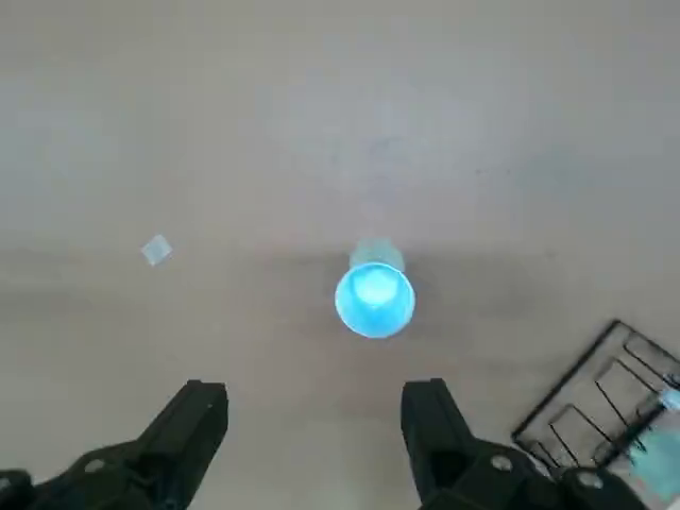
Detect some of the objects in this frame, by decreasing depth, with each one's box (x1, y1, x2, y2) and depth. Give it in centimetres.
black wire rack: [512, 320, 680, 474]; 56.7 cm
light blue cup: [335, 240, 415, 338]; 48.3 cm

